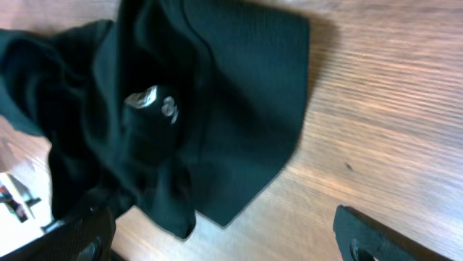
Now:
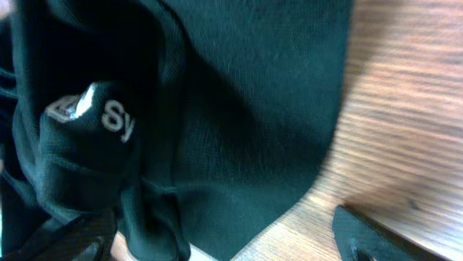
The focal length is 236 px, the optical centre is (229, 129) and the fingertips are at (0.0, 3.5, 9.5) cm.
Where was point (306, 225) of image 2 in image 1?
[286, 188]
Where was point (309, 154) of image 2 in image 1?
[288, 136]
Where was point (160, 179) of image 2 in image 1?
[190, 153]
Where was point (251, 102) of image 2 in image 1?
[253, 102]
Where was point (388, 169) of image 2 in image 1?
[333, 144]
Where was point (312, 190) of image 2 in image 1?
[289, 160]
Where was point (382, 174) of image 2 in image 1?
[330, 148]
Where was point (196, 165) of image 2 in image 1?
[217, 143]
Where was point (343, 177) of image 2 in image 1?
[308, 151]
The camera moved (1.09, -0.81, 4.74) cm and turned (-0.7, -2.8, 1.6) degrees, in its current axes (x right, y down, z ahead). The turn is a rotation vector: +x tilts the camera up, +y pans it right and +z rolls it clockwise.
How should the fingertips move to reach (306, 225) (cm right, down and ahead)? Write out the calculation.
In image 1: (286, 188)
Lens distortion: small
Corrected for the turn = (286, 188) rotated by (0.7, 2.8, -1.6) degrees = (300, 184)
Parallax in y = 184 - 225 = -41 px
Pixels from centre = 184 - 129 = 55 px
Depth = (focal length * move down - pixels from centre * move ahead) / parallax = (236 * (-0.81) - 55 * 4.74) / (-41) = (-191.16 - 260.7) / (-41) = -451.86 / (-41) = 11.0 cm
Right of the camera = (x - centre x) * depth / focal length = (306 - 229) * 11.0 / 236 = 3.6 cm
Down from the camera = (y - centre y) * depth / focal length = (225 - 129) * 11.0 / 236 = 4.5 cm
From the fingertips = (right, down, depth) - fingertips = (3.6, 4.5, 11.0) - (0.0, 3.5, 9.5) = (3.6, 1.0, 1.5) cm
Between the fingers? maybe
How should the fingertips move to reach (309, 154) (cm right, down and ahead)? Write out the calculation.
In image 1: (288, 136)
Lens distortion: small
Corrected for the turn = (288, 136) rotated by (0.7, 2.8, -1.6) degrees = (301, 131)
Parallax in y = 131 - 154 = -23 px
Pixels from centre = 131 - 129 = 2 px
Depth = (focal length * move down - pixels from centre * move ahead) / parallax = (236 * (-0.81) - 2 * 4.74) / (-23) = (-191.16 - 9.48) / (-23) = -200.64 / (-23) = 8.7 cm
Right of the camera = (x - centre x) * depth / focal length = (309 - 229) * 8.7 / 236 = 2.9 cm
Down from the camera = (y - centre y) * depth / focal length = (154 - 129) * 8.7 / 236 = 0.9 cm
From the fingertips = (right, down, depth) - fingertips = (2.9, 0.9, 8.7) - (0.0, 3.5, 9.5) = (2.9, -2.6, -0.8) cm
Between the fingers? no
